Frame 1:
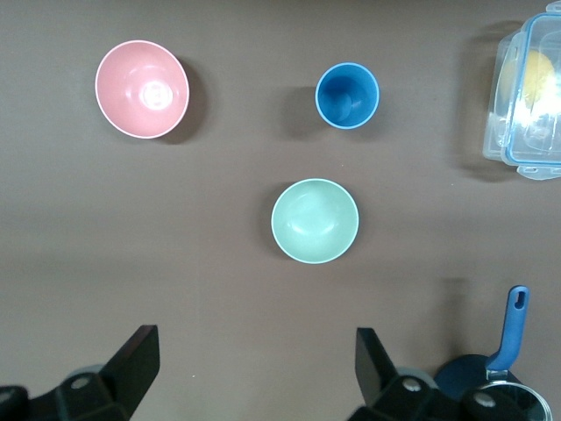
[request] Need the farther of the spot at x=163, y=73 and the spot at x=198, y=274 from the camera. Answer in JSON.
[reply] {"estimate": "spot at x=198, y=274"}
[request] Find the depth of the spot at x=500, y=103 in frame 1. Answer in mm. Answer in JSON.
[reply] {"estimate_mm": 512}
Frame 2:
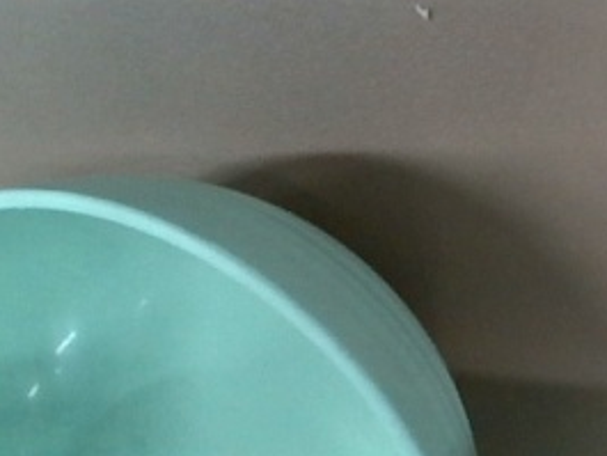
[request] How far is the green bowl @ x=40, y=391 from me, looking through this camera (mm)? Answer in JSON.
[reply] {"estimate_mm": 228}
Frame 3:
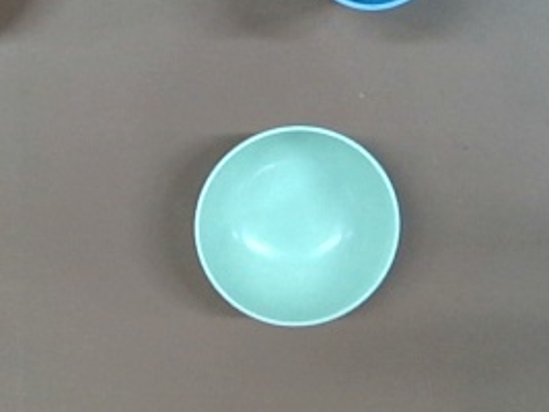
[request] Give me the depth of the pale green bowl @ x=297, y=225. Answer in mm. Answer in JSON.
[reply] {"estimate_mm": 576}
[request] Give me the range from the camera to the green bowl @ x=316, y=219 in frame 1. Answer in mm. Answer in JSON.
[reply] {"estimate_mm": 574}
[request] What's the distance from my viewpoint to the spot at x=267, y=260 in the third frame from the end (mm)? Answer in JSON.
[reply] {"estimate_mm": 594}
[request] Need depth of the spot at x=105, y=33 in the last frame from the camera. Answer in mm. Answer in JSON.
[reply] {"estimate_mm": 545}
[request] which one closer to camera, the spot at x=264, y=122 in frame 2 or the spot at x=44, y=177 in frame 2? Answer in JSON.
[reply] {"estimate": "spot at x=264, y=122 in frame 2"}
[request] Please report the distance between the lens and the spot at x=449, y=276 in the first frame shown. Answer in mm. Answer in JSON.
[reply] {"estimate_mm": 600}
